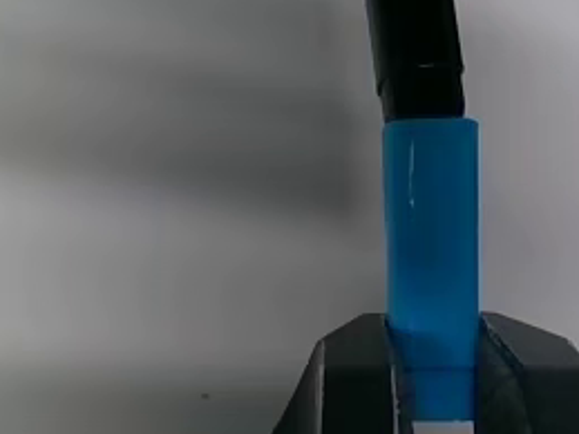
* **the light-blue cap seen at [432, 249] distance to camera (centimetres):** 9
